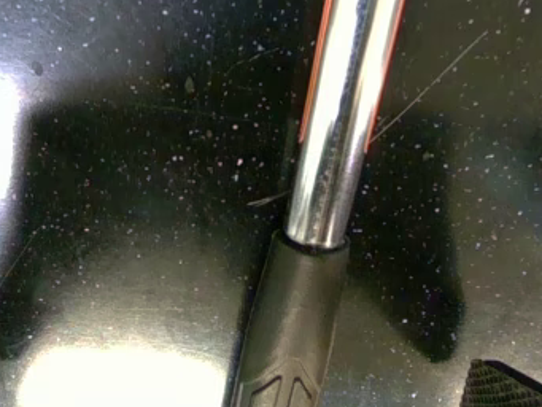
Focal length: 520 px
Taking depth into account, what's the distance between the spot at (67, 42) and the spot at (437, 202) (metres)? Best guess: 0.067 meters.
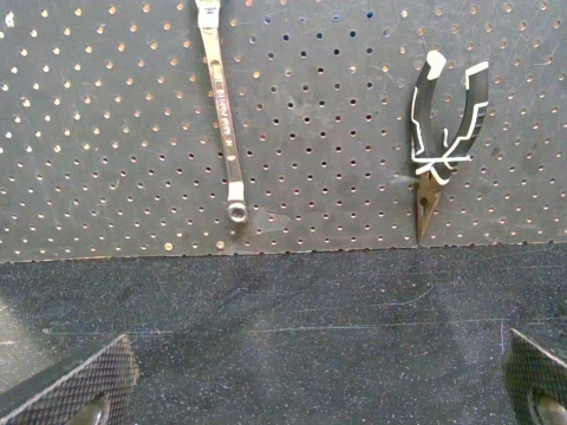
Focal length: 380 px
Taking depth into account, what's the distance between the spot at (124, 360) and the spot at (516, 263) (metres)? Best guess: 0.345 meters.
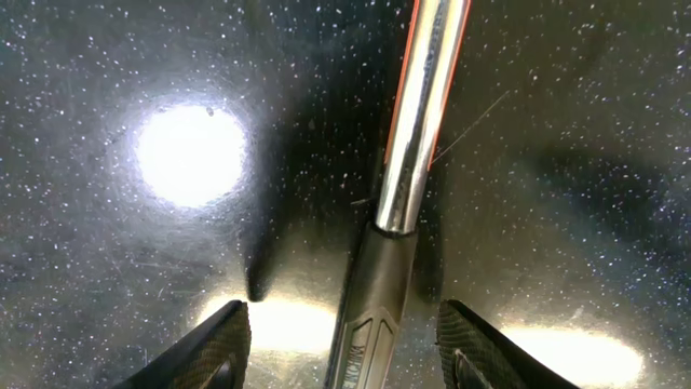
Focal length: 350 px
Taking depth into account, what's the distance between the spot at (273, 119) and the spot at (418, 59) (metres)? Best guess: 0.035 meters.
